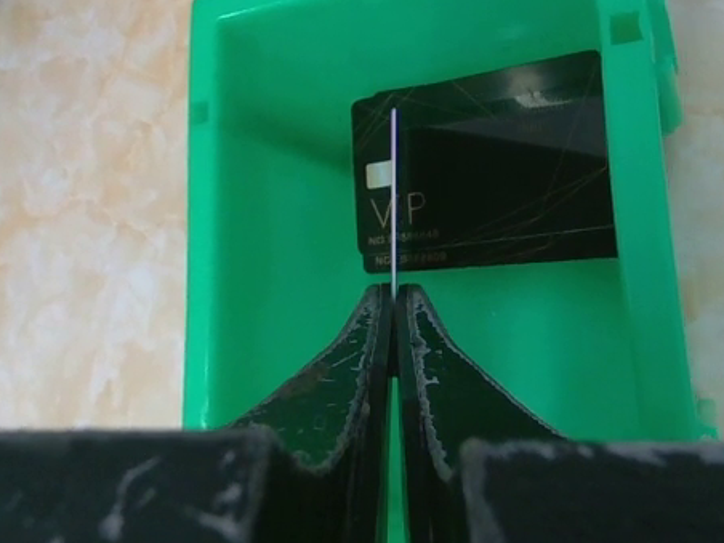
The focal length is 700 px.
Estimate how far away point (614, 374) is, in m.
0.204
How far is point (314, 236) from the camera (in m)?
0.212
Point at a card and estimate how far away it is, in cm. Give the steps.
Location: (502, 141)
Opposite edges: (472, 75), (488, 264)
Apparent size = sqrt((488 - 472)^2 + (264 - 75)^2) = 190 px
True size ≈ 5.7 cm
Distance from the camera = focal length * true size / apparent size = 700 * 5.7 / 190 = 21.0 cm
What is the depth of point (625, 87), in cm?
14.2
